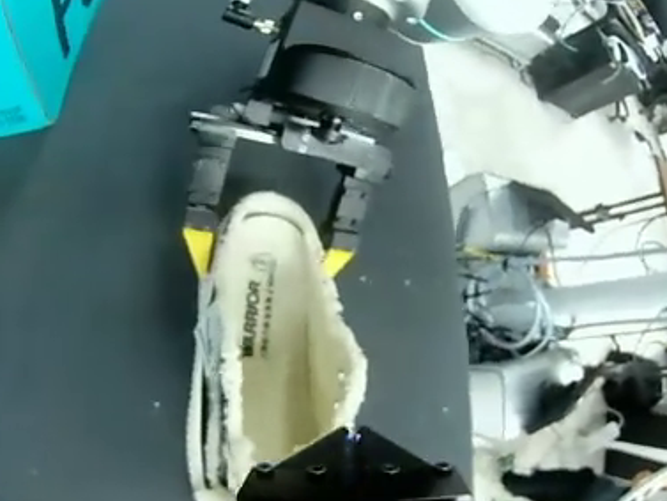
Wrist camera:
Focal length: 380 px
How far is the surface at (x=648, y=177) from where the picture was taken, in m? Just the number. 2.717
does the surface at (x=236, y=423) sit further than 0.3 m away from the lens No.
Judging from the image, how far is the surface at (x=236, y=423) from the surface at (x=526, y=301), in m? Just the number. 1.011
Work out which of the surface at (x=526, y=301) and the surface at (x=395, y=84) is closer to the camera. surface at (x=395, y=84)
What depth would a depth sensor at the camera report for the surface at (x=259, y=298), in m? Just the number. 0.247
